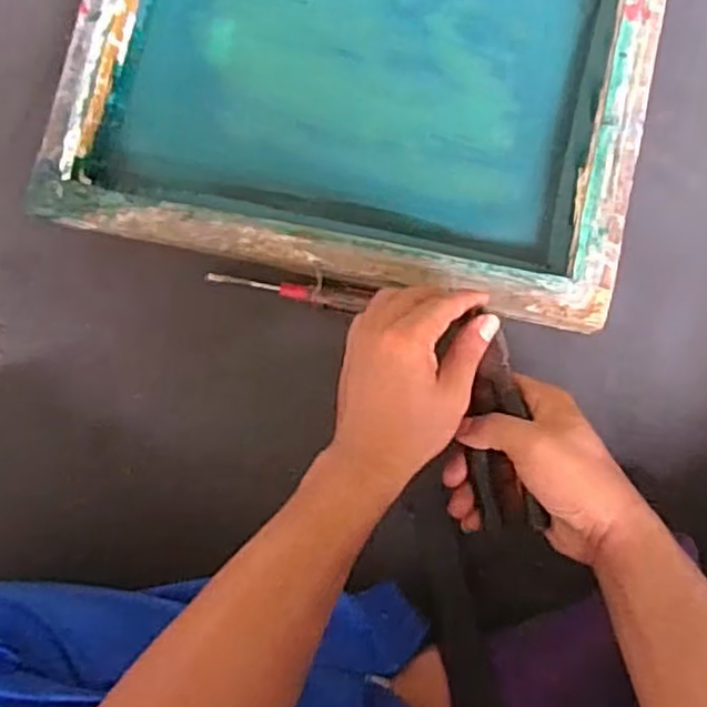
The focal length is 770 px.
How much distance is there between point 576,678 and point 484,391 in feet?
0.665

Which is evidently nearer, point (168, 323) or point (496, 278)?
point (496, 278)

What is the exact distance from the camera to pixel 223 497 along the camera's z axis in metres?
0.628

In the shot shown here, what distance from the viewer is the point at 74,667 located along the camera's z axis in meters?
0.512

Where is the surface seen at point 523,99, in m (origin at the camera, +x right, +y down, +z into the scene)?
(0.137, -0.205, 0.601)

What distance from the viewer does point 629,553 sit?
1.487 ft

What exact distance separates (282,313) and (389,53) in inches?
9.04

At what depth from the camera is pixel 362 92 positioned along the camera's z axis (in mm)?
611

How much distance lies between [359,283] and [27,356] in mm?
281

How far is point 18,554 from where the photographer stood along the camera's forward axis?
631 millimetres

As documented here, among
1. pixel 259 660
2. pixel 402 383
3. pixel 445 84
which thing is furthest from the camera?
pixel 445 84

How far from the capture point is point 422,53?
1.995 feet

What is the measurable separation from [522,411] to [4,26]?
0.540 metres

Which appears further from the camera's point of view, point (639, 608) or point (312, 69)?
point (312, 69)

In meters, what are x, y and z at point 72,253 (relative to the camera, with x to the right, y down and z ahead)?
(-0.232, -0.084, 0.637)

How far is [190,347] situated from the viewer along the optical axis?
637mm

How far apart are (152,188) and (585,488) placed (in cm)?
40.2

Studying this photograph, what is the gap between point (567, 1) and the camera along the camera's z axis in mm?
593

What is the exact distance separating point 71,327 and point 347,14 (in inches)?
13.56

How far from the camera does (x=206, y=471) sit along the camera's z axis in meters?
0.632

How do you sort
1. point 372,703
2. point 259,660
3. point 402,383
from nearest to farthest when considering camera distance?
1. point 259,660
2. point 402,383
3. point 372,703

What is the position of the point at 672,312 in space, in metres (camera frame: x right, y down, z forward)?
(0.244, -0.032, 0.582)

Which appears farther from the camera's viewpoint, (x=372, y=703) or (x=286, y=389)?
(x=286, y=389)
